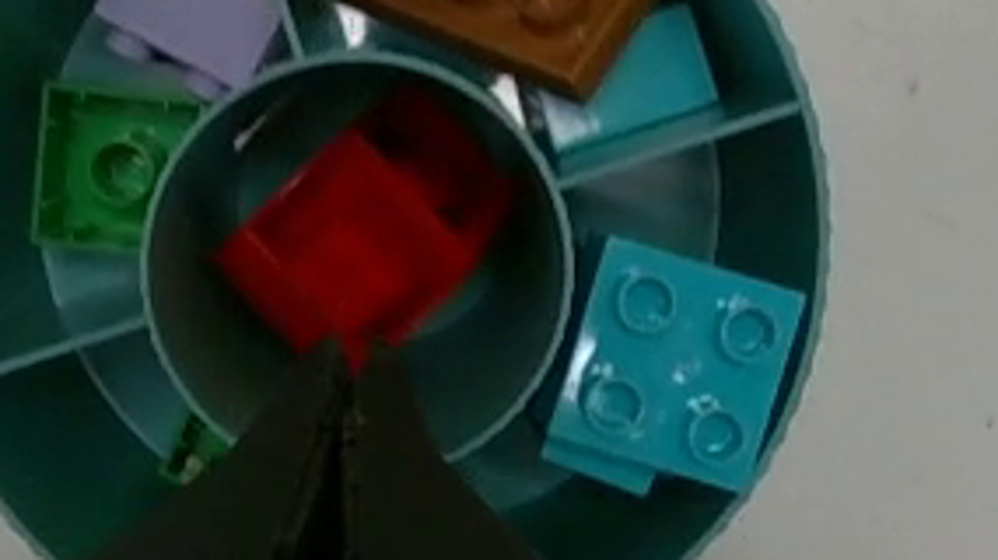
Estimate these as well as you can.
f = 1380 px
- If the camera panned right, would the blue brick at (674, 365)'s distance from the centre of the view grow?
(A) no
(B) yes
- A
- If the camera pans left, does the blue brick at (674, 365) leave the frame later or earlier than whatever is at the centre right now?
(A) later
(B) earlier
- B
